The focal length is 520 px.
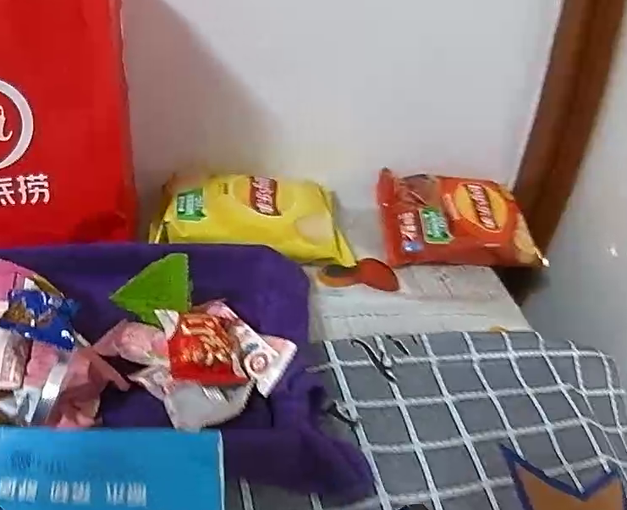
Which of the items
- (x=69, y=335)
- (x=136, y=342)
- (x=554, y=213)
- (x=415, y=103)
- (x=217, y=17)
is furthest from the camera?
(x=554, y=213)

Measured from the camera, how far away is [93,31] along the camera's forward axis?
0.337 metres

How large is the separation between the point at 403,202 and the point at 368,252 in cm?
6.7

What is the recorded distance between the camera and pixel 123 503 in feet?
0.711

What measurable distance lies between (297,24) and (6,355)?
399 millimetres

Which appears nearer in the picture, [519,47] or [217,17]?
[217,17]

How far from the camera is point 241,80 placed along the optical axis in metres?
0.509

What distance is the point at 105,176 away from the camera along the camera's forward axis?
1.335 feet

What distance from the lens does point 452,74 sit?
55.0cm

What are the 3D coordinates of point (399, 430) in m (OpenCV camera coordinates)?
(0.064, 0.120, 0.353)

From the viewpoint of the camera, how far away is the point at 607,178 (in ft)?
1.730

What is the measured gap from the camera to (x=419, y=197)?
0.558 meters

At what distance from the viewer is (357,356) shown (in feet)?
1.323

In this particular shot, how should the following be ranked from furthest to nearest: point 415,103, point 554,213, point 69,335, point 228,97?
point 554,213, point 415,103, point 228,97, point 69,335

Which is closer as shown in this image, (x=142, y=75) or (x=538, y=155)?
(x=142, y=75)

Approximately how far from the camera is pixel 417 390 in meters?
0.389

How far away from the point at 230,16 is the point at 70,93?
0.184 metres

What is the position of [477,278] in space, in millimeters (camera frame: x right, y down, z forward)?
(180, 19, 553)

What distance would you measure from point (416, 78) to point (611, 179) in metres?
0.241

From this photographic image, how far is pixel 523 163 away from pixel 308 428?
0.480 m

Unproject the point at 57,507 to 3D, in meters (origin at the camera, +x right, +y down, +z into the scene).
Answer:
(-0.121, 0.119, 0.207)

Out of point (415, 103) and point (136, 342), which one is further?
point (415, 103)

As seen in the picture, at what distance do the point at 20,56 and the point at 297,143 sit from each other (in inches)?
11.92
